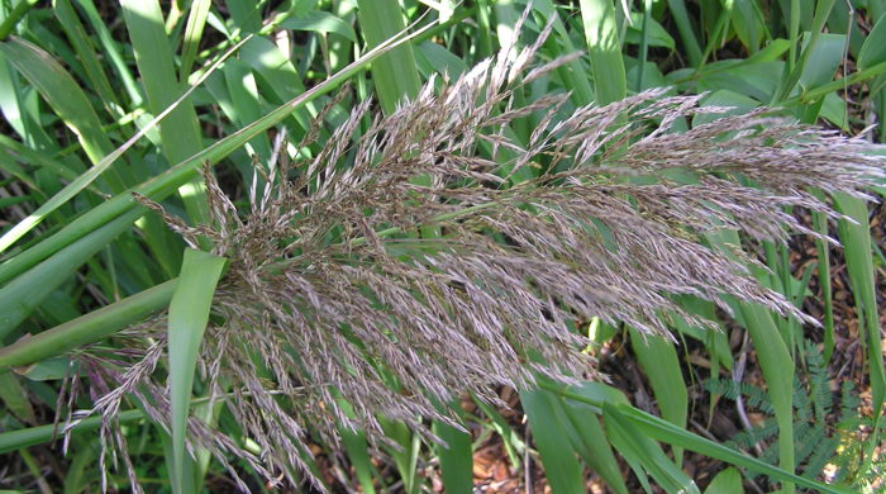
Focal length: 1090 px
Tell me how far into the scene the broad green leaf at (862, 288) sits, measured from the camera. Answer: 19.9 inches
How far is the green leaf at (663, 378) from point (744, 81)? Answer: 7.0 inches
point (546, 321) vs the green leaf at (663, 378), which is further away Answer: the green leaf at (663, 378)
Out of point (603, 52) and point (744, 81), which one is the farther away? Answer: point (744, 81)
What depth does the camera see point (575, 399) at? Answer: 20.9 inches
